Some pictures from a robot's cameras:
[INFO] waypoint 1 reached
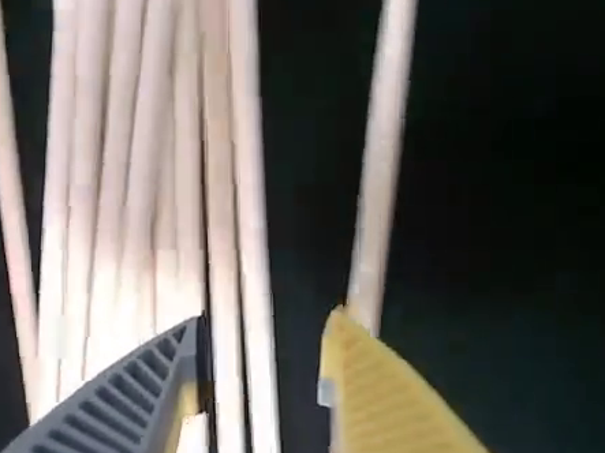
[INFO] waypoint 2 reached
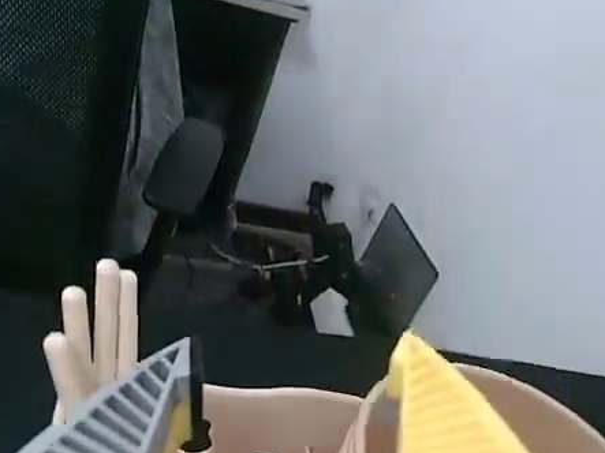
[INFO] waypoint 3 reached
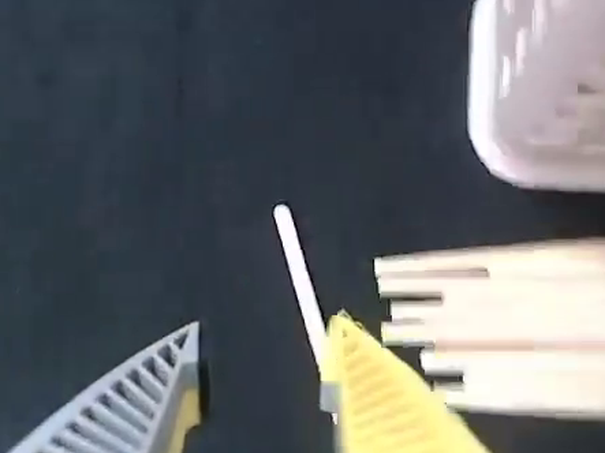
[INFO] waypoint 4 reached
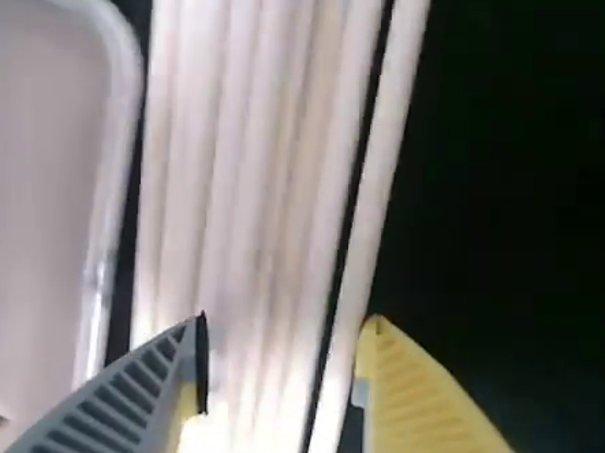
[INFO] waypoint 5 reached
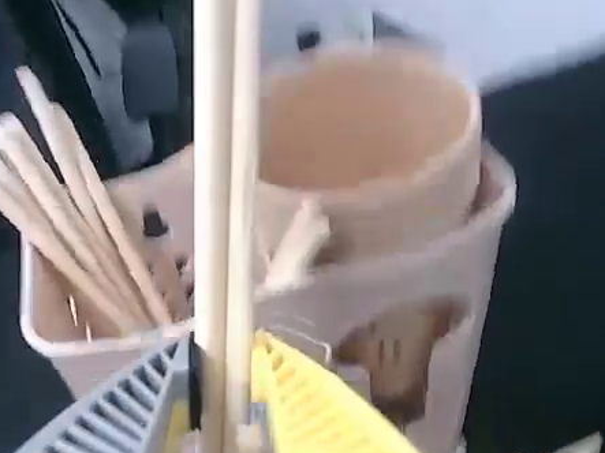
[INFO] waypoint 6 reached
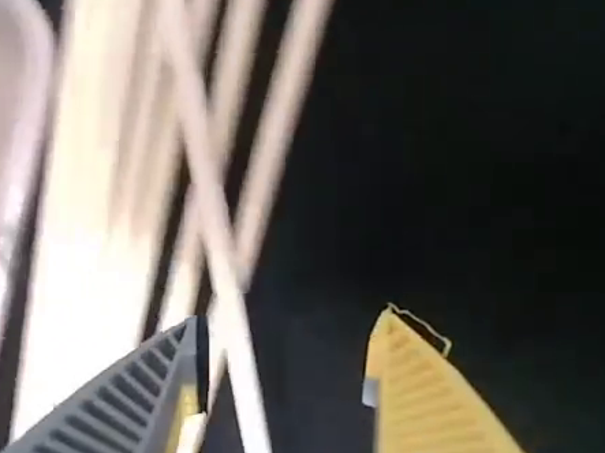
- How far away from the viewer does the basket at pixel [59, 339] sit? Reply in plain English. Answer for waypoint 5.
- Close to 0.184 metres.
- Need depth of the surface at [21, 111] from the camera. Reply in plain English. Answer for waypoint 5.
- I'd estimate 0.552 metres.
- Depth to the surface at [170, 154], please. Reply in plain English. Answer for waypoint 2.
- It's about 0.723 metres away.
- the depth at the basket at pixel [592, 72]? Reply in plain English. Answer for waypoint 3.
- 0.143 metres or so.
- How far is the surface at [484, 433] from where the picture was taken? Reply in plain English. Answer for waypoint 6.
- 0.097 metres, roughly.
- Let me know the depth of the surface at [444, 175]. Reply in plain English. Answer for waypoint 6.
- Close to 0.133 metres.
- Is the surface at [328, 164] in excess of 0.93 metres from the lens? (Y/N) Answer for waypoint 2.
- Y
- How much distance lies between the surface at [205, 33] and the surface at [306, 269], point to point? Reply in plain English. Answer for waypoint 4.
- Around 0.050 metres, point to point.
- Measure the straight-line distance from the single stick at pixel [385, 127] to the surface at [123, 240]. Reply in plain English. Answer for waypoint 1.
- 0.067 metres
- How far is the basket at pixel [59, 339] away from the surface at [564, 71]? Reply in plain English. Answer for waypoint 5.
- Close to 0.482 metres.
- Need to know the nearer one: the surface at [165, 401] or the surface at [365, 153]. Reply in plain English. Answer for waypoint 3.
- The surface at [165, 401] is closer to the camera.
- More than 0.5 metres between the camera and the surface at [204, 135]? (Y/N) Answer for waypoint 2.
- Y
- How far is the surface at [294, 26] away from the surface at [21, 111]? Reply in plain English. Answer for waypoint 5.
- approx 1.047 metres
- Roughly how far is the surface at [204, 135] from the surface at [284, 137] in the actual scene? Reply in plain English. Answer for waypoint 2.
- approx 0.726 metres
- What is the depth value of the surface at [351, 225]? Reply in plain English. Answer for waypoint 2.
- About 1.448 metres.
